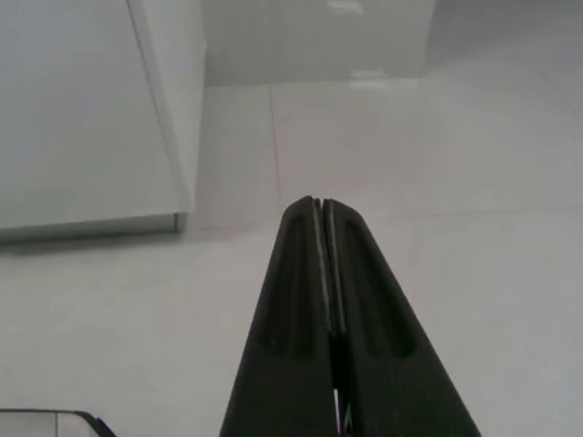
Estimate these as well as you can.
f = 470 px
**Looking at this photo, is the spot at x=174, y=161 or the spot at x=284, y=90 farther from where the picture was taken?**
spot at x=284, y=90

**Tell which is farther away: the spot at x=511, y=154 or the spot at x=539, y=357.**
spot at x=511, y=154

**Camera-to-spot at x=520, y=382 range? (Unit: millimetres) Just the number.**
720

